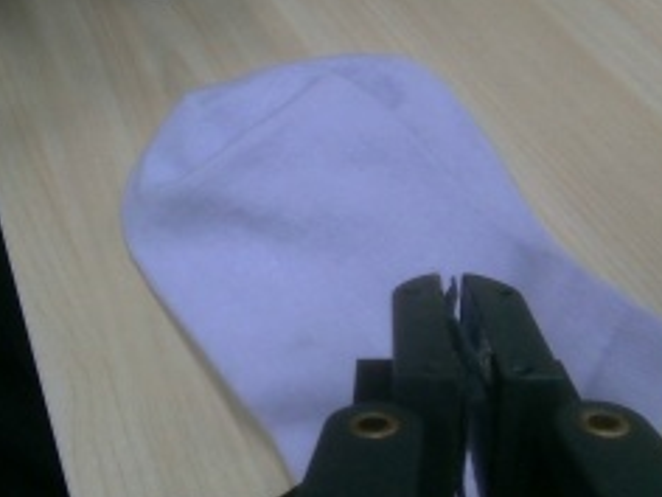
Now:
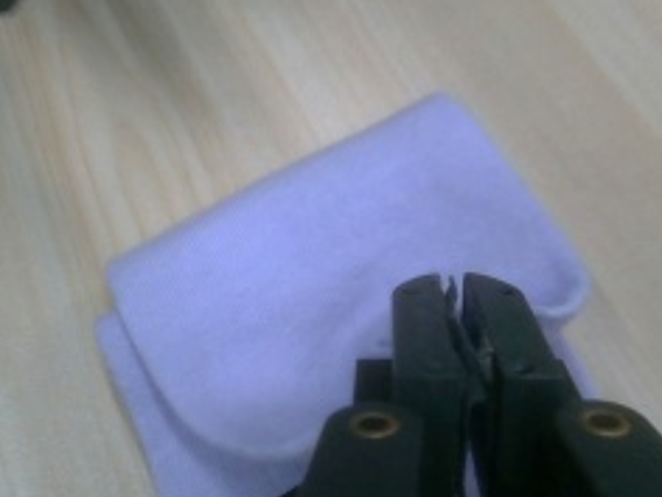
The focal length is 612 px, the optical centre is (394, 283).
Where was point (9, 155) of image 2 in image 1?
[140, 172]
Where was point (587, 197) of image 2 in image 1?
[621, 185]
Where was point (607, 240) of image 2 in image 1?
[641, 217]
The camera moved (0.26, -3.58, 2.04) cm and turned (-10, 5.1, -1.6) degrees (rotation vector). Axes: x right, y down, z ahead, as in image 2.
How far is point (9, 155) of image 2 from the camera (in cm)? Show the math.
Same point in image 1: (140, 172)
Lens distortion: small
Without the rotation = (140, 172) rotated by (10, -5.1, 1.6) degrees = (63, 40)
Disparity in y = 40 - 155 = -115 px
Pixels from centre = 40 - 283 = -243 px
Depth = (focal length * move down - pixels from centre * move ahead) / disparity = (612 * (-3.58) - (-243) * 2.04) / (-115) = (-2190.96 - (-495.72)) / (-115) = -1695.24 / (-115) = 14.7 cm
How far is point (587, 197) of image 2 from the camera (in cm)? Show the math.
Same point in image 1: (621, 185)
Lens distortion: small
Without the rotation = (621, 185) rotated by (10, -5.1, 1.6) degrees = (573, 82)
Disparity in y = 82 - 197 = -115 px
Pixels from centre = 82 - 283 = -201 px
Depth = (focal length * move down - pixels from centre * move ahead) / disparity = (612 * (-3.58) - (-201) * 2.04) / (-115) = (-2190.96 - (-410.04)) / (-115) = -1780.92 / (-115) = 15.5 cm
